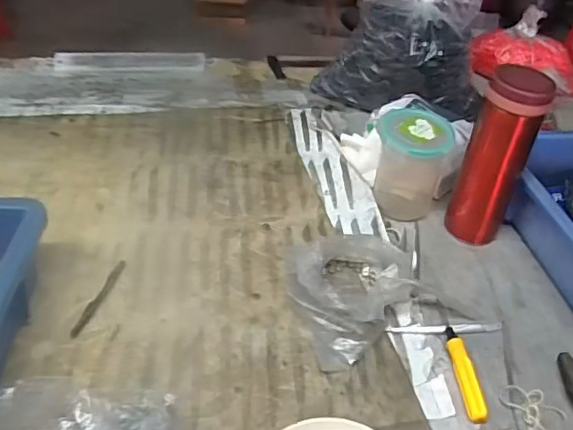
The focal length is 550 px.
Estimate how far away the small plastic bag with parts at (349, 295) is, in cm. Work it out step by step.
Opposite edges: (339, 234), (339, 370)
Real size ≈ 12.2 cm
Size in the image = 370 - 234 = 136 px
Distance from the camera = focal length * real size / size in the image = 550 * 12.2 / 136 = 49.3 cm
